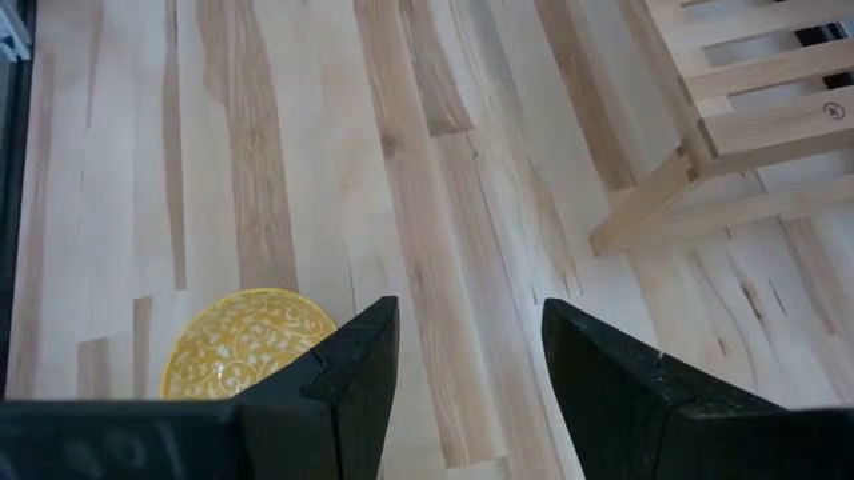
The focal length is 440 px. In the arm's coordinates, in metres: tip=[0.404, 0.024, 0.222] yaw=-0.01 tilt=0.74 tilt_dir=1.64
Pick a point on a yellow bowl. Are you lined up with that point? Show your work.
Yellow bowl: pixel (264, 324)
Where the gripper would land if lowered straight down: (467, 381)
Error right in the image ≈ -0.142 m
Error up in the image ≈ 0.036 m
Image right, in the arm's axes = (cos(yaw), sin(yaw)) = (cos(-0.01), sin(-0.01)) = (1.000, -0.010)
Image up, in the arm's axes = (-sin(yaw), cos(yaw)) = (0.010, 1.000)
Move = error right × image right + error up × image up = -0.142 × (1.000, -0.010) + 0.036 × (0.010, 1.000) = (-0.142, 0.037) m
New position = tip + move = (0.404, 0.024) + (-0.142, 0.037) = (0.262, 0.061) m
Length of the move = √((-0.142)² + 0.037²) = 0.147 m
Lined up (within 0.02 m)? 0.147 ≥ 0.02, so no
